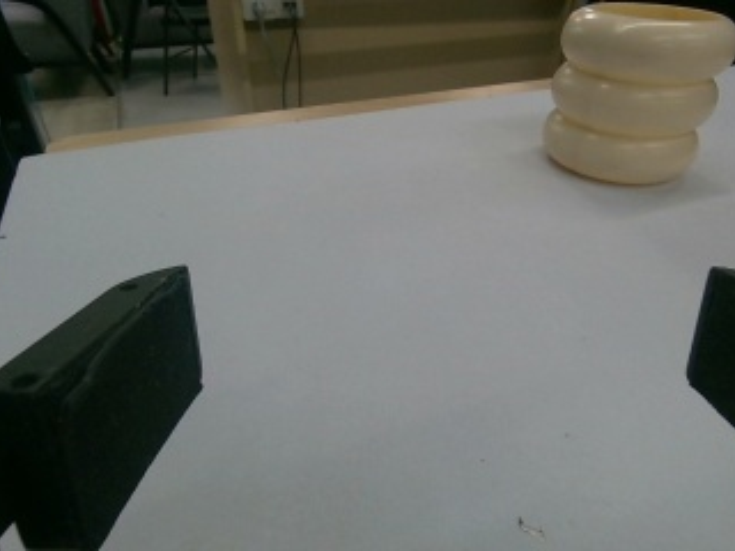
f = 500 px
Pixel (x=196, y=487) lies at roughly 154 millimeters from the camera.
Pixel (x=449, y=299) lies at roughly 230 millimeters from the camera.
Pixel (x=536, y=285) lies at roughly 238 millimeters from the camera.
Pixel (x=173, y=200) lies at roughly 313 millimeters from the camera.
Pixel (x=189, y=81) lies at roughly 3172 millimeters from the camera.
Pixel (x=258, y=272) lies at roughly 250 millimeters from the camera.
